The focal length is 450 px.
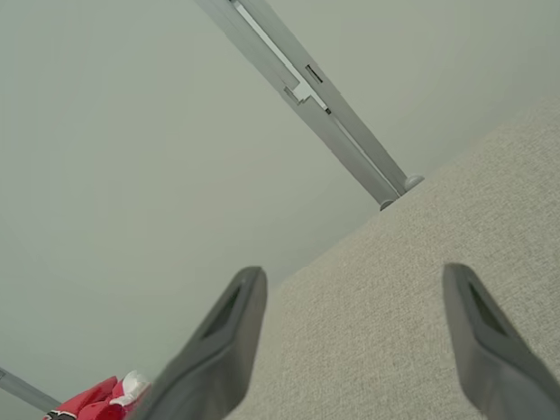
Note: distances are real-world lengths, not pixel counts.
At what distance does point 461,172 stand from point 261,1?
376mm

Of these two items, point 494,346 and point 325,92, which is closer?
point 494,346

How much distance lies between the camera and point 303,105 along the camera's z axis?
0.674m

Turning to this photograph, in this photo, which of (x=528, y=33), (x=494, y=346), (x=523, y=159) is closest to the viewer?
(x=494, y=346)

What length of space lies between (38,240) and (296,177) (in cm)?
48.8

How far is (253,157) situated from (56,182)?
1.104ft

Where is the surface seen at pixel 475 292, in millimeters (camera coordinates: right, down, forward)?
(43, 18, 93)

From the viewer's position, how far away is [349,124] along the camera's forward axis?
679 millimetres

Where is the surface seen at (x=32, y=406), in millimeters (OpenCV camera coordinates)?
(-571, 459, 1062)

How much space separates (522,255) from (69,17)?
2.159 ft

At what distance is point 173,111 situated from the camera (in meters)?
0.707

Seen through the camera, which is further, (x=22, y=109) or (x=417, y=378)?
(x=22, y=109)

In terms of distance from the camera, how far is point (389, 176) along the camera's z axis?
0.710 meters

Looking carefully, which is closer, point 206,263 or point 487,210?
point 487,210

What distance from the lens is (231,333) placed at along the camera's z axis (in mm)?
88

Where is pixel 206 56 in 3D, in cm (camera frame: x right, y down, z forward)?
(-10.0, -21.6, 66.2)

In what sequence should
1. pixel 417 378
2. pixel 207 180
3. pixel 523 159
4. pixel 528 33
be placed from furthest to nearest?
pixel 207 180 > pixel 528 33 > pixel 523 159 > pixel 417 378

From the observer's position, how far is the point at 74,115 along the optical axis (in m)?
0.730

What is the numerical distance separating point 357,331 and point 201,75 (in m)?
0.479

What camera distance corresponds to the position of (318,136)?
694 mm

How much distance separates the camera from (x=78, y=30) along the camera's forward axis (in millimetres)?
666

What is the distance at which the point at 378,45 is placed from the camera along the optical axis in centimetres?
62.0

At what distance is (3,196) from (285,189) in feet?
1.587
